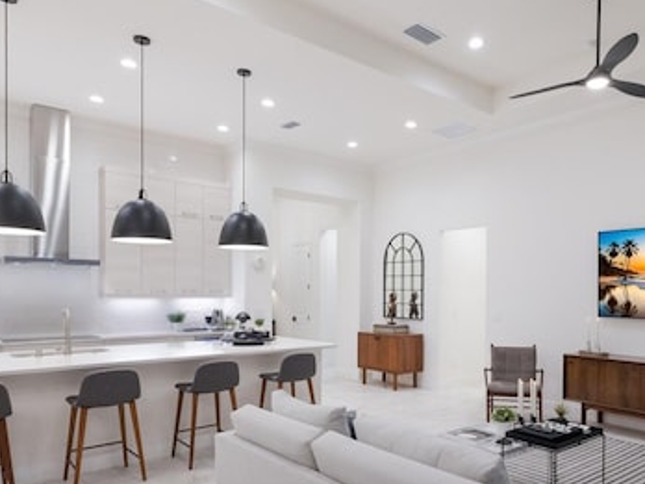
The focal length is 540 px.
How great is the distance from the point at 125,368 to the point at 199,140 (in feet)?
13.1

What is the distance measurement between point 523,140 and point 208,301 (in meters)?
4.71

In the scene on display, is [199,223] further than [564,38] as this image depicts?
Yes

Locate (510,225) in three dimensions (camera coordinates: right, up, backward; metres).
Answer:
(2.42, 0.21, -6.71)

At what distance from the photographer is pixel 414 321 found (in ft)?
26.3

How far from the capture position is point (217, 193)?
25.4 ft

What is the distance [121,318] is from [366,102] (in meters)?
4.04

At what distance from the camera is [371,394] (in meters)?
7.48

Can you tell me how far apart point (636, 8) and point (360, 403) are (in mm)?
5183

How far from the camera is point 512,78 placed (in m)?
5.80

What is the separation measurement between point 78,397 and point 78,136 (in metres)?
3.88

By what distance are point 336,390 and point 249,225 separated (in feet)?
11.4

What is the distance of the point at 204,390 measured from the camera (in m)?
4.62

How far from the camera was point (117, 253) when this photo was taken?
6.94 metres

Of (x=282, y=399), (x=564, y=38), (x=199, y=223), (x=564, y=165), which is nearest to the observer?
(x=282, y=399)

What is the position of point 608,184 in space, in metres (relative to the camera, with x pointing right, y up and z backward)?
(3.15, 0.63, -5.65)

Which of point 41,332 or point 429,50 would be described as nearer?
point 429,50

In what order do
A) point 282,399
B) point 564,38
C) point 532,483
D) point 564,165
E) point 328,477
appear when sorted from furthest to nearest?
point 564,165 > point 564,38 > point 532,483 > point 282,399 > point 328,477

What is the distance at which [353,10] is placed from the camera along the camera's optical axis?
15.3ft

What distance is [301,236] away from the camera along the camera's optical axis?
34.2 feet

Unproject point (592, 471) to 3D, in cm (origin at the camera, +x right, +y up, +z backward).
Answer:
(216, -184, -393)

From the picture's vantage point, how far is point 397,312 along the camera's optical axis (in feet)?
27.5

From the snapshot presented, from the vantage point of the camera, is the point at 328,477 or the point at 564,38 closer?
the point at 328,477
